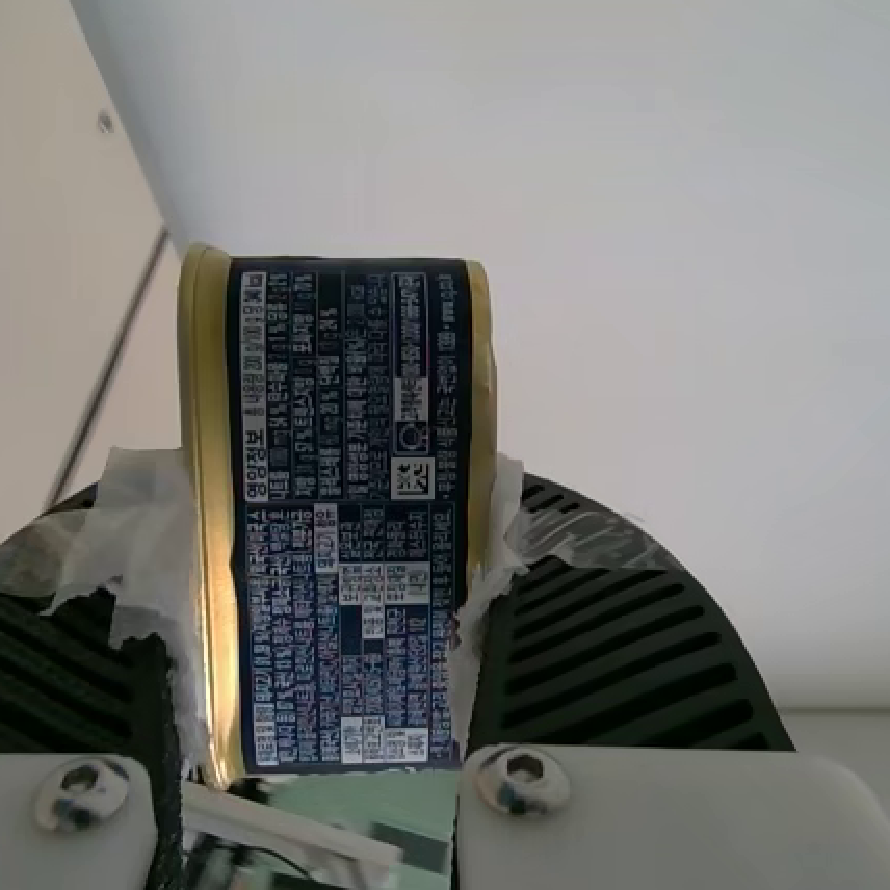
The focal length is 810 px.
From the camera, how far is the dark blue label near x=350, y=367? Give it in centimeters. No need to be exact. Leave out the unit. 11
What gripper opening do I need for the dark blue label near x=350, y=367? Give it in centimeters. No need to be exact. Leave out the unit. 3
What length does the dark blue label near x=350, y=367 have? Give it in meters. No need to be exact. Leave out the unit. 0.08
